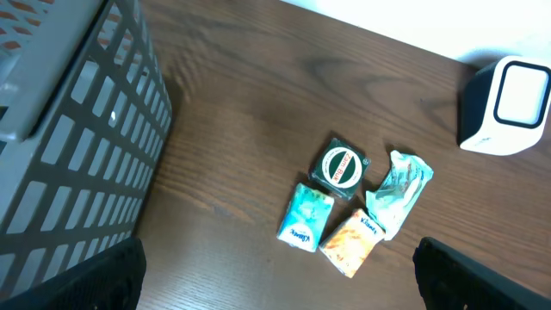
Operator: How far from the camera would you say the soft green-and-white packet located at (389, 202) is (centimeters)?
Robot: ~36.3 centimeters
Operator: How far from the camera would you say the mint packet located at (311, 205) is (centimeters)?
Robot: ~35.8 centimeters
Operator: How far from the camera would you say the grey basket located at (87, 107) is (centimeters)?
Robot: ~16.2 centimeters
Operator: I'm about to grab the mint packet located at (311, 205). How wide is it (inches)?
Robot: ~2.0 inches
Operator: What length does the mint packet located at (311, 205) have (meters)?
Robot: ~0.075 meters
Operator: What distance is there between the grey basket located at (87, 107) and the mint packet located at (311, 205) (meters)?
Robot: ~0.265 meters
